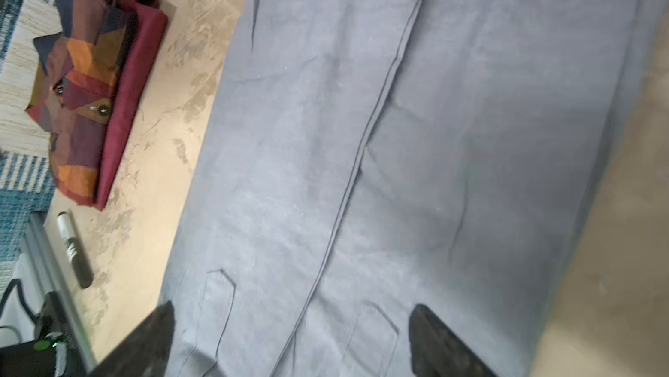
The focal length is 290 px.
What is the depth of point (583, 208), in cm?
11.2
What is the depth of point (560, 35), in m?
0.137
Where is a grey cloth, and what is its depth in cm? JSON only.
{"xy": [437, 38], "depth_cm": 17.1}
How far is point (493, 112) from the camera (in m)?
0.144
